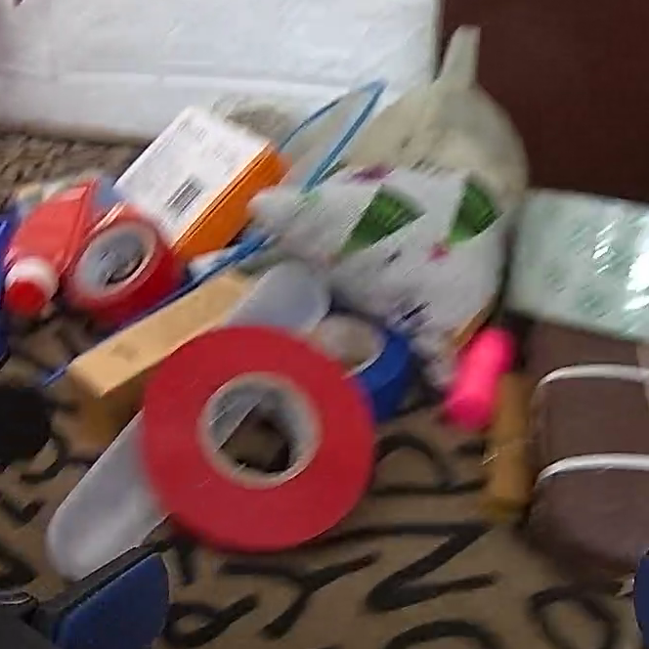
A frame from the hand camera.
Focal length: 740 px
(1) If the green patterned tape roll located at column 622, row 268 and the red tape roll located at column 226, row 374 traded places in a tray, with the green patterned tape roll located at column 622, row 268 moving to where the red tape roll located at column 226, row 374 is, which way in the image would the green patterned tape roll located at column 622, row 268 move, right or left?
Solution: left
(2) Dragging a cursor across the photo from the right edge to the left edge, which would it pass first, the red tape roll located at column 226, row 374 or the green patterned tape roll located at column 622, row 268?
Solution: the green patterned tape roll
